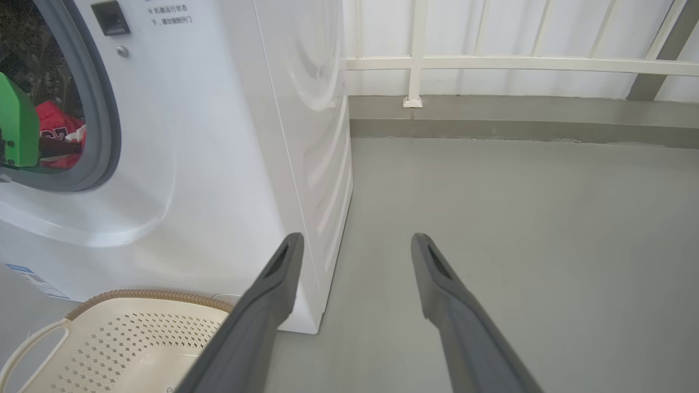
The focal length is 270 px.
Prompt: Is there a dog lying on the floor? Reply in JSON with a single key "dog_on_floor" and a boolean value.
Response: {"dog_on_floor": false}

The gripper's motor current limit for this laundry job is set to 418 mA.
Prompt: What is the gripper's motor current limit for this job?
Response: The motor current limit is 418 mA.

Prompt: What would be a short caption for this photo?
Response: Gripper near a washing machine and basket

Prompt: What's the distance to the basket at (132, 330) from the camera position? Answer in cm. Reply in plain English.
Response: The basket at (132, 330) has a depth from the camera of 40.0 centimeters.

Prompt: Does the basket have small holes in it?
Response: Yes, it does.

